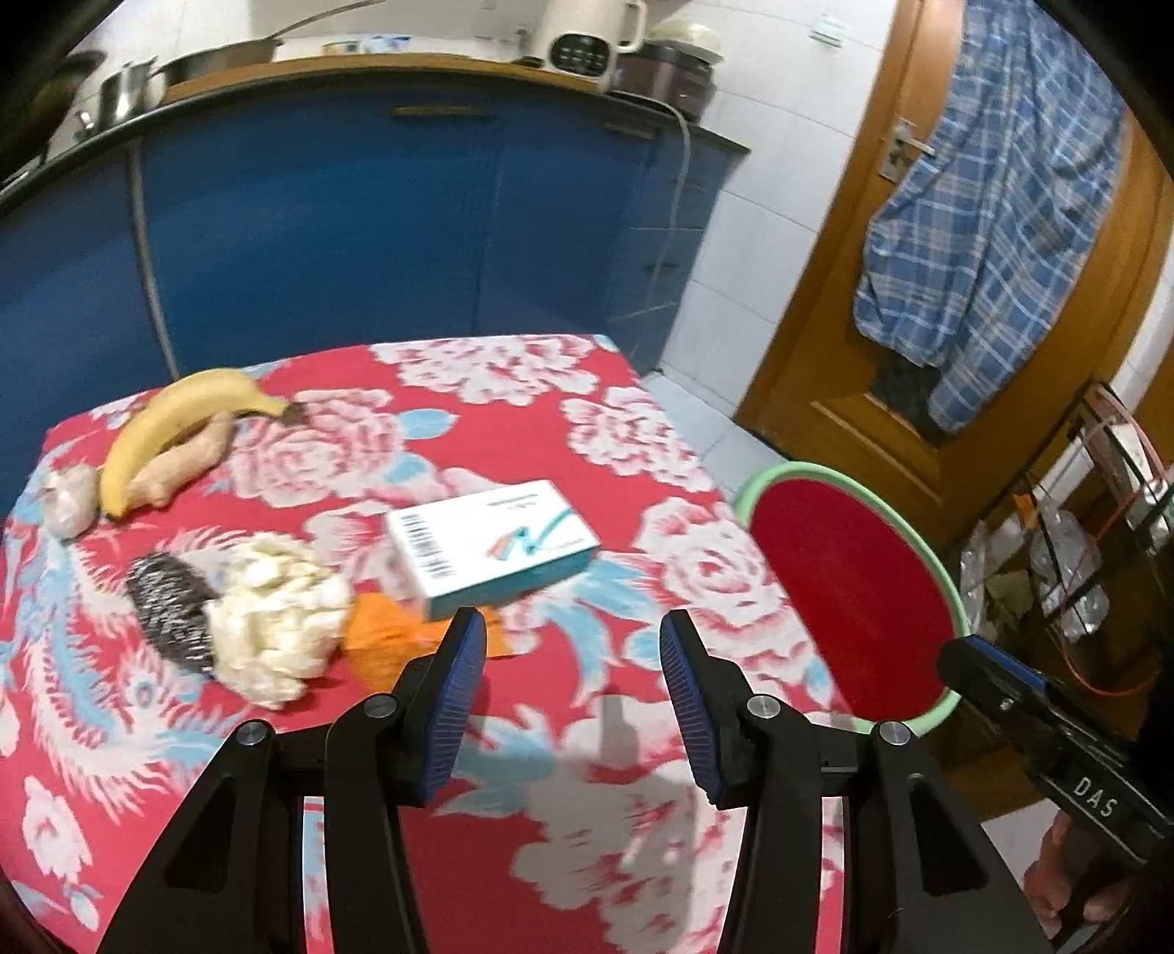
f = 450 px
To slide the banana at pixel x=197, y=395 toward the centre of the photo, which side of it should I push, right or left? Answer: Left.
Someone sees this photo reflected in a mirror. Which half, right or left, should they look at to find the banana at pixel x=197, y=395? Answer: Right.
